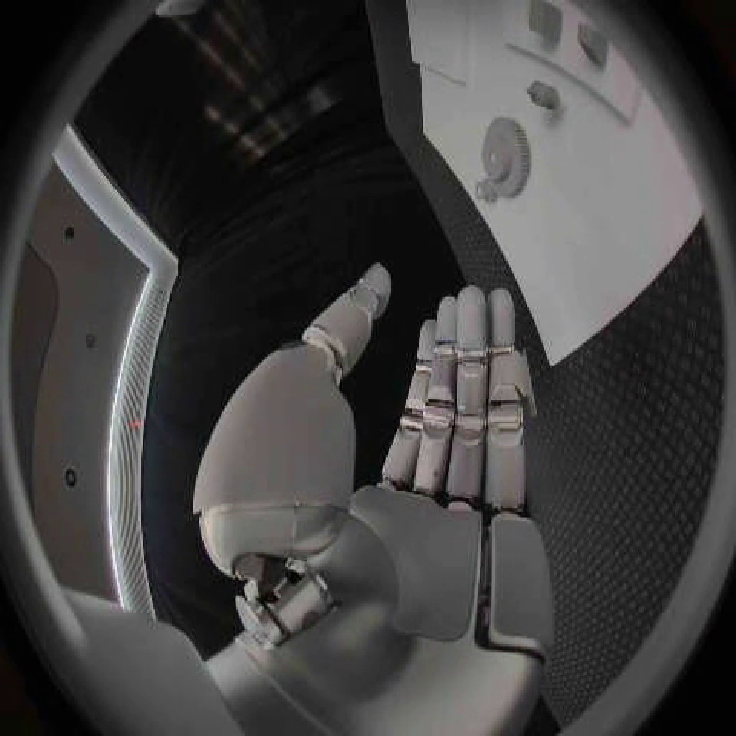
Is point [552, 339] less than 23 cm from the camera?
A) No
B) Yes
B)
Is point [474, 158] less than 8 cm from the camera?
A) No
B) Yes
A)
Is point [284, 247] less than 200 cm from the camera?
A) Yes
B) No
A)
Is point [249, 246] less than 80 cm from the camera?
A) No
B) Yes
A)
